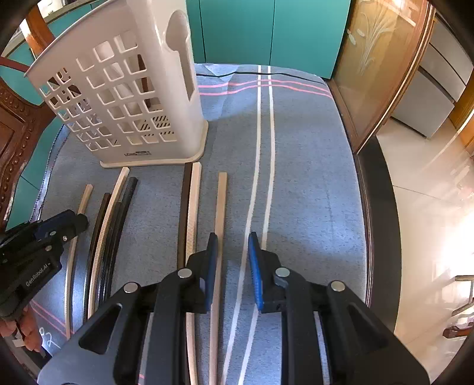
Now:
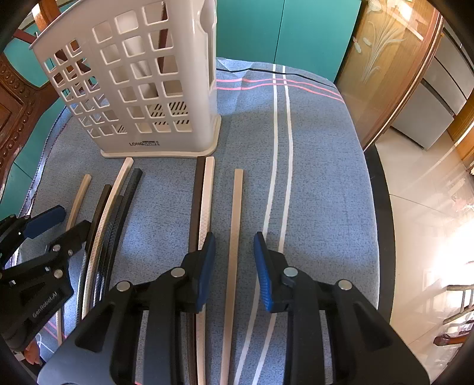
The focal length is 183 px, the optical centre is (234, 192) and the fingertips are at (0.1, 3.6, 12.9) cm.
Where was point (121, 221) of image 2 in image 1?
[120, 225]
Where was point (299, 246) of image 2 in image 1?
[281, 243]
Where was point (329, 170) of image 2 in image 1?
[312, 168]
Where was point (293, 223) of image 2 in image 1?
[274, 221]
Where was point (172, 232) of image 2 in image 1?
[164, 233]
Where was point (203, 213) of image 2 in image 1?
[190, 214]
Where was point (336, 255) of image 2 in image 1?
[319, 251]
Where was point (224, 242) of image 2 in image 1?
[217, 242]
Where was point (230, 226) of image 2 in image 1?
[214, 226]
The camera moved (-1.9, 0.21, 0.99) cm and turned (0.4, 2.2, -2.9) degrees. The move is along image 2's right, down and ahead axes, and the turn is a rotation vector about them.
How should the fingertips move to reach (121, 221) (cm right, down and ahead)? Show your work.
In image 1: (120, 225)
Lens distortion: too large to triangulate
Estimated depth ≈ 13.2 cm
Right of the camera ≈ -9.6 cm
Down from the camera ≈ 2.4 cm
From the fingertips = (right, down, depth) − fingertips = (-9.6, 2.4, 13.2) − (0.1, 3.6, 12.9) = (-9.7, -1.2, 0.3) cm
Is that point where the fingertips would close? no
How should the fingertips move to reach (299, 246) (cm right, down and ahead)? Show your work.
In image 1: (281, 243)
Lens distortion: too large to triangulate
Estimated depth ≈ 12.3 cm
Right of the camera ≈ 4.7 cm
Down from the camera ≈ 4.0 cm
From the fingertips = (right, down, depth) − fingertips = (4.7, 4.0, 12.3) − (0.1, 3.6, 12.9) = (4.6, 0.4, -0.6) cm
Is that point where the fingertips would close? maybe
